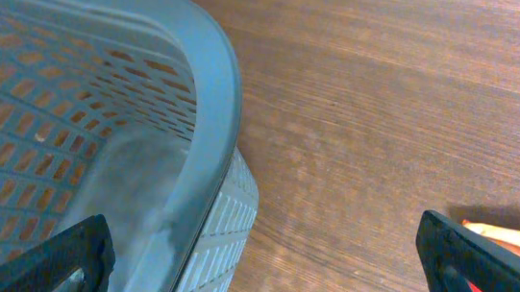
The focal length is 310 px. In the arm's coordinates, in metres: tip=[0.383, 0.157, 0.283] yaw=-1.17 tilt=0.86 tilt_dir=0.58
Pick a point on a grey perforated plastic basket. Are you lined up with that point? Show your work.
Grey perforated plastic basket: at (90, 38)
Going straight down, the gripper lands at: (318, 242)
Offset right in the image ≈ -0.129 m
Offset up in the image ≈ 0.122 m
Image right, in the arm's axes = (cos(yaw), sin(yaw)) = (cos(-1.17), sin(-1.17)) = (0.390, -0.921)
Image up, in the arm's axes = (-sin(yaw), cos(yaw)) = (0.921, 0.390)
Move = offset right × image right + offset up × image up = -0.129 × (0.390, -0.921) + 0.122 × (0.921, 0.390) = (0.062, 0.166) m
Target = tip + move = (0.383, 0.157) + (0.062, 0.166) = (0.445, 0.323) m
Distance to move = √(0.062² + 0.166²) = 0.177 m
Lined up (within 0.02 m)? 0.177 ≥ 0.02, so no
